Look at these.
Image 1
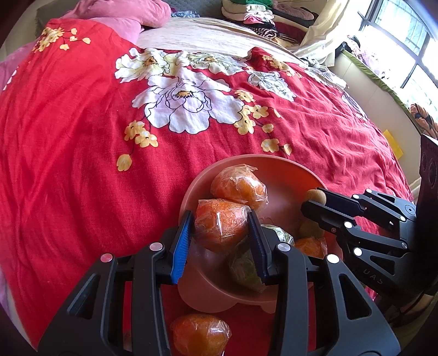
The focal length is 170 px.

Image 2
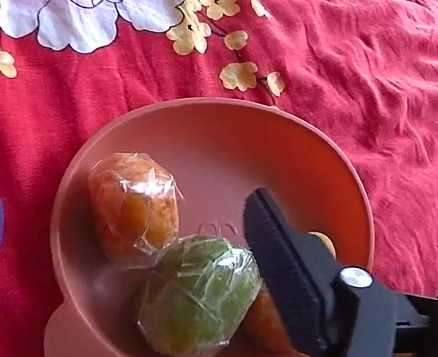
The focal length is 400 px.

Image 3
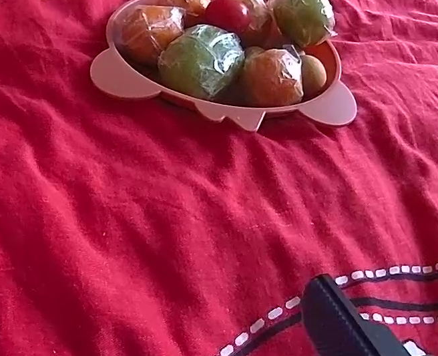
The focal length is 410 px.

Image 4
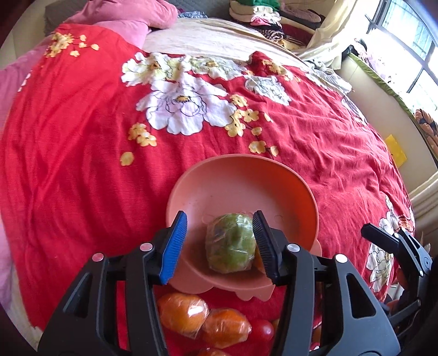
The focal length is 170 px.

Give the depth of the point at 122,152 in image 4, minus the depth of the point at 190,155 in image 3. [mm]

-41

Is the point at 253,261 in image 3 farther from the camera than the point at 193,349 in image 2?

yes

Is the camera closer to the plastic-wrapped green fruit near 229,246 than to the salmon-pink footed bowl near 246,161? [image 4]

yes

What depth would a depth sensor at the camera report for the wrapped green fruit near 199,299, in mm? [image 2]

146

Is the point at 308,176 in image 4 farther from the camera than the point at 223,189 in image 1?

yes

